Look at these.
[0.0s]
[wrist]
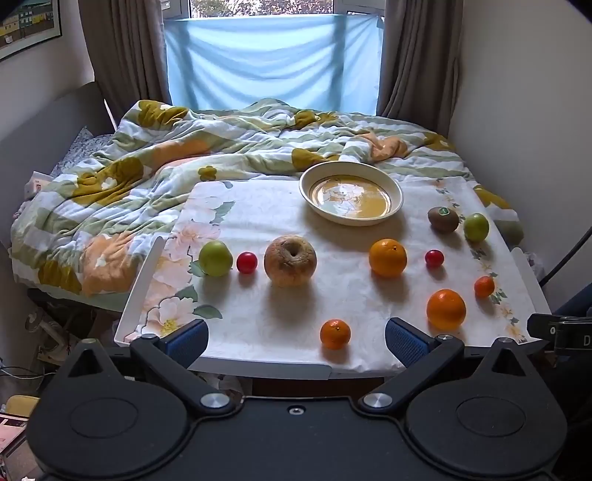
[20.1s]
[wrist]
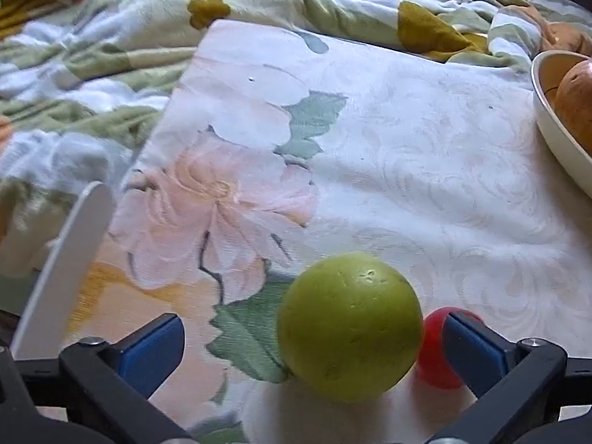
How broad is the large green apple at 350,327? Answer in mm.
48 millimetres
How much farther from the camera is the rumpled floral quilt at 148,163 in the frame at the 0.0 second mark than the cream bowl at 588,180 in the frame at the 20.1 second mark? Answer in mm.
670 millimetres
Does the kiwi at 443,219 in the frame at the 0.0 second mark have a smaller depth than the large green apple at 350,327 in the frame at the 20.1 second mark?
no
